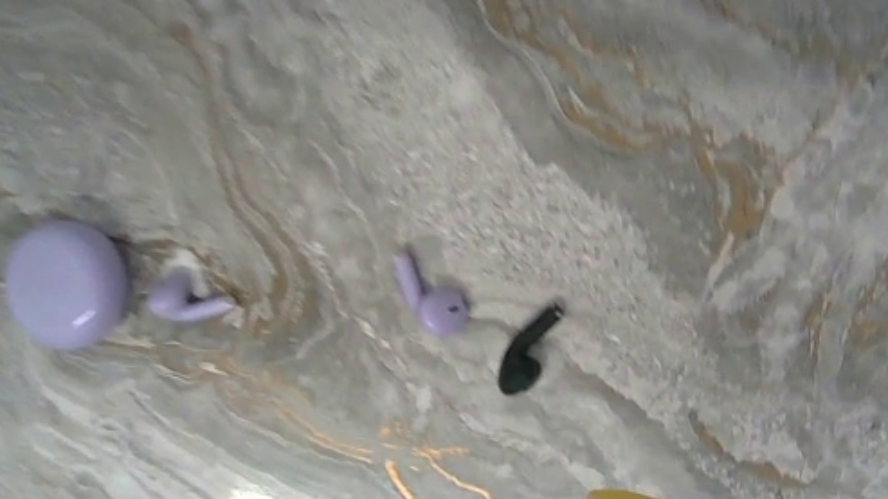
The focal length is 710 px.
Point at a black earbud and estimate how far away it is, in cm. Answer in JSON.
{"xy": [521, 370], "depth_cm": 22.7}
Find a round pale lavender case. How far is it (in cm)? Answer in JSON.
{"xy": [65, 278], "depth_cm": 26.0}
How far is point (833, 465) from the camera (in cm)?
21.0
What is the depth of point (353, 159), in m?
0.248
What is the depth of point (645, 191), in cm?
22.1
